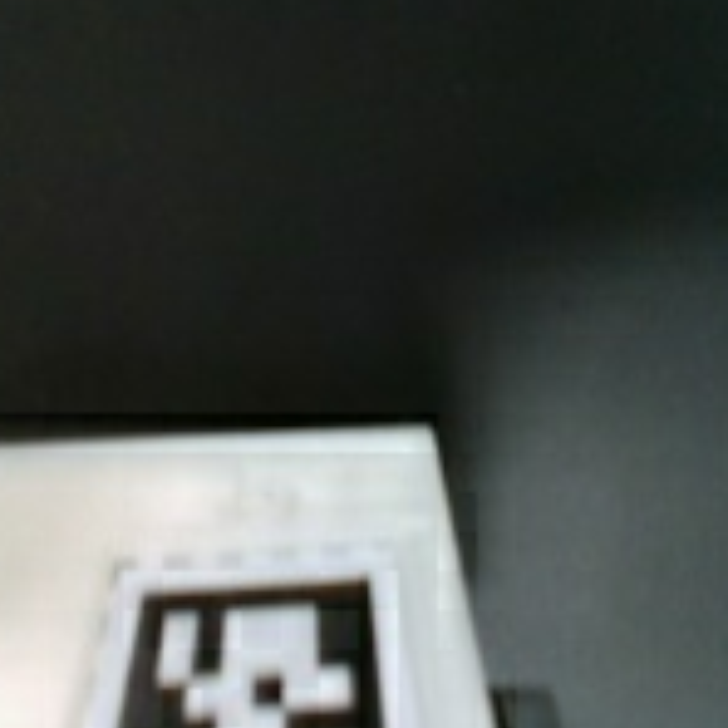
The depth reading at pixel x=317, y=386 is 9.0 centimetres.
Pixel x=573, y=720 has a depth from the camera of 10.1 centimetres.
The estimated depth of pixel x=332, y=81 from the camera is 8.3 centimetres.
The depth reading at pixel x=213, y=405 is 8.9 centimetres.
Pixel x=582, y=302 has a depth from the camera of 9.0 centimetres.
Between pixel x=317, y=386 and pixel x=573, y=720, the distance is 4.1 centimetres.
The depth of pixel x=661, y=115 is 8.7 centimetres.
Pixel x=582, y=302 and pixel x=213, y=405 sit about 4.3 centimetres from each other.
